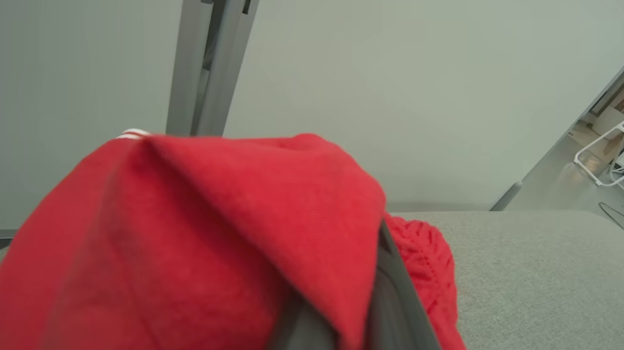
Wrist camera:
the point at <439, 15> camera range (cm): 51
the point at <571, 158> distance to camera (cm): 268
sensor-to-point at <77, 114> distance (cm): 44
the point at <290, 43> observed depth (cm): 47
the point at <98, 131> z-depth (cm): 46
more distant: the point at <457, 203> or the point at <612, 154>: point at <612, 154>
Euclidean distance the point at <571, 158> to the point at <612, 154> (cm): 44
